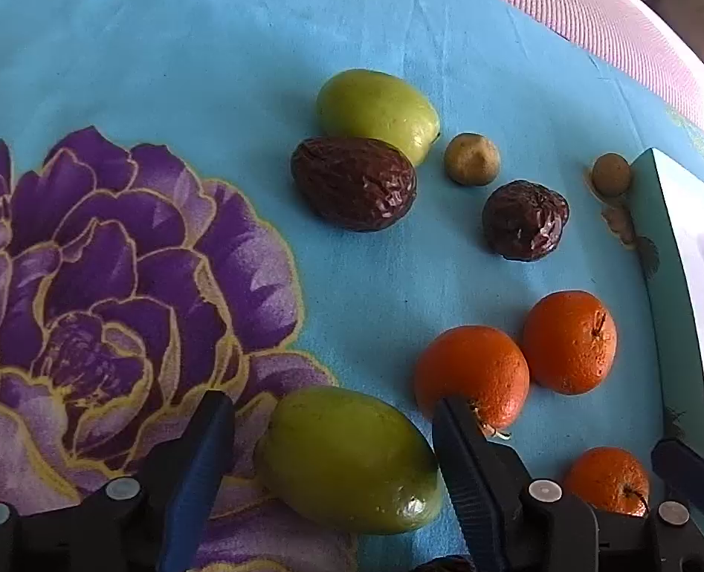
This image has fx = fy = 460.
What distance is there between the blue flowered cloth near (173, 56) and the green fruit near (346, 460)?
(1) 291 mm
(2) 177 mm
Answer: (2) 177 mm
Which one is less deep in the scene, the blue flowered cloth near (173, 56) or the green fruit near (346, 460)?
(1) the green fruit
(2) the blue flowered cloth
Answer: (1) the green fruit
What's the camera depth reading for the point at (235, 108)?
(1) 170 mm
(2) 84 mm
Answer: (1) 170 mm
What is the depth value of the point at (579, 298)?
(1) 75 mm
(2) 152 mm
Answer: (2) 152 mm
